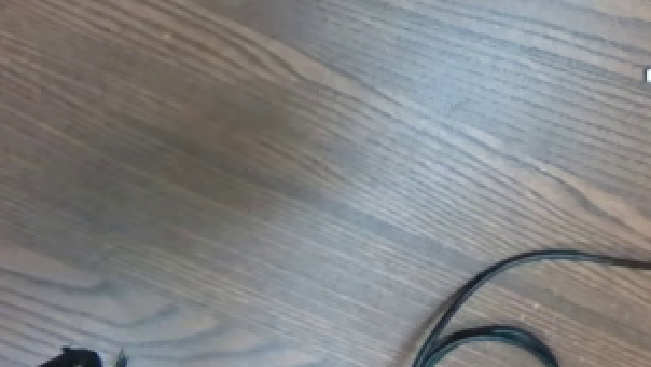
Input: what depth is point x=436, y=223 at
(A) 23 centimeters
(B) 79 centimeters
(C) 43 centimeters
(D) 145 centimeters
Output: C
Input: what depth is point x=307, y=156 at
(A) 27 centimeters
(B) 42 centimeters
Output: B
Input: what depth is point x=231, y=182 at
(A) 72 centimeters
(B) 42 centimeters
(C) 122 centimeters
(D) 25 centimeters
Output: B
